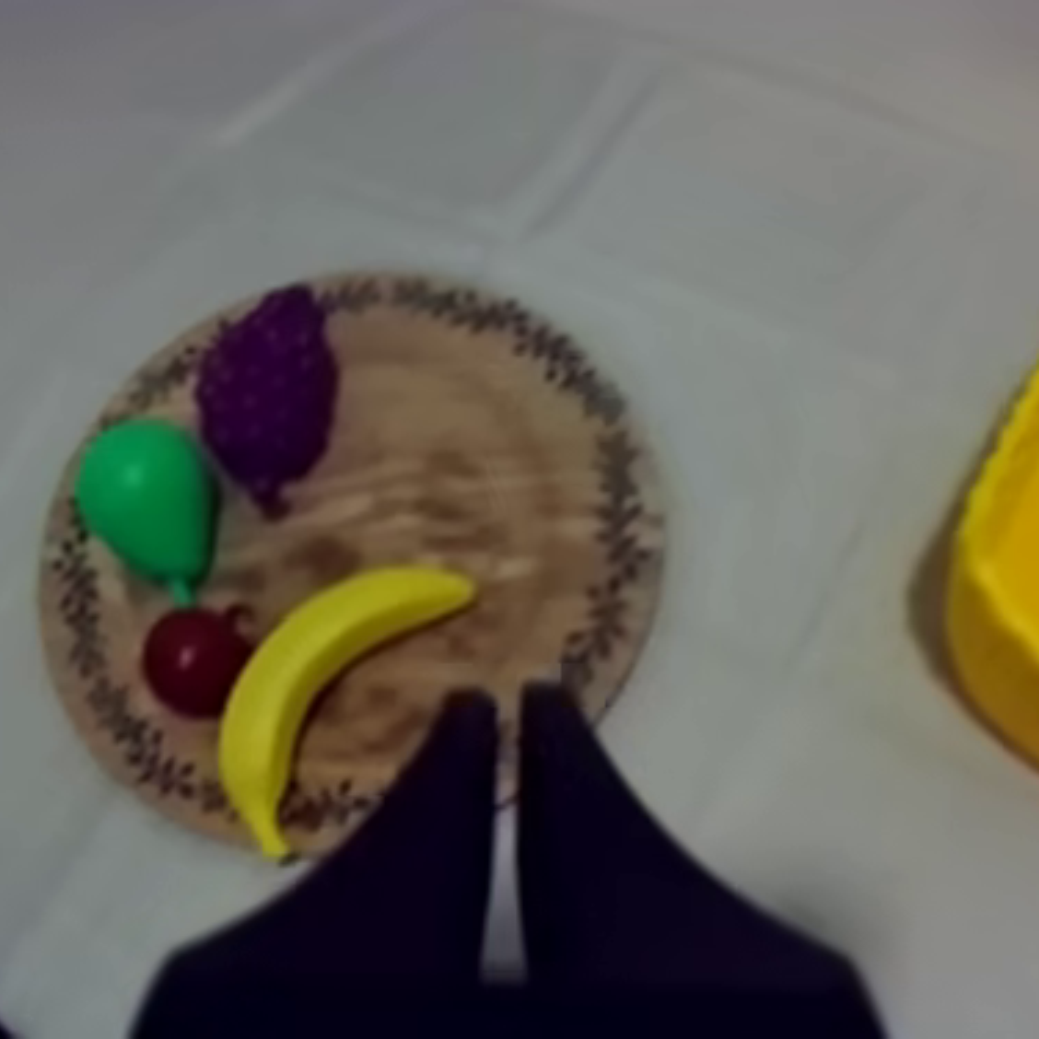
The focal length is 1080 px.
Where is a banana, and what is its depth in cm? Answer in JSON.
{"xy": [391, 601], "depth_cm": 45.5}
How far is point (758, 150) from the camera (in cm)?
61.5
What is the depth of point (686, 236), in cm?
58.4
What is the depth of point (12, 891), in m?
0.433
